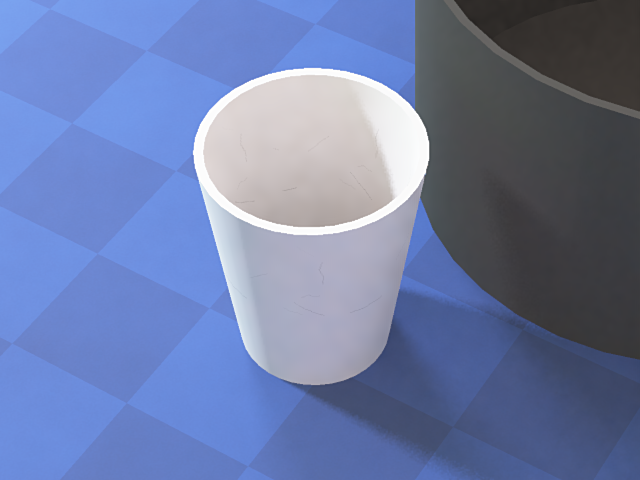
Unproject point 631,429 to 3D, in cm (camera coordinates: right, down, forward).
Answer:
(10.4, 6.4, 61.8)

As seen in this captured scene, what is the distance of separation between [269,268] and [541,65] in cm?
20.2

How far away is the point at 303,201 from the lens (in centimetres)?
64.2

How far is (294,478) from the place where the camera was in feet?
1.99

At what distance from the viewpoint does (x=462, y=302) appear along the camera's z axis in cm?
65.7

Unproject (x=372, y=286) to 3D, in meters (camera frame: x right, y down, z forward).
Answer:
(0.017, 0.015, 0.594)

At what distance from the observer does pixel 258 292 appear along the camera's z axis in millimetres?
595

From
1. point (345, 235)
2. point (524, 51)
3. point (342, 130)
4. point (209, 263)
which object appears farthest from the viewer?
point (524, 51)

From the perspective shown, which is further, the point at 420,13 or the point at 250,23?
the point at 250,23

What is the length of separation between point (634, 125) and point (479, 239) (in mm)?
102

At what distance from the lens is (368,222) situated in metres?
0.56

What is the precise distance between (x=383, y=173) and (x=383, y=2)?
0.545ft

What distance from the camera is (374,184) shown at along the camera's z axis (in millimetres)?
626

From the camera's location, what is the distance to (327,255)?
22.40 inches

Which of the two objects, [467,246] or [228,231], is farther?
[467,246]

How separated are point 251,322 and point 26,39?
0.20m

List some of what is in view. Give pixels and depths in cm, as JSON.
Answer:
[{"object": "cup", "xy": [312, 179], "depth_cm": 63.6}]

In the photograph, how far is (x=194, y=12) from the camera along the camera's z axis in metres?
0.76
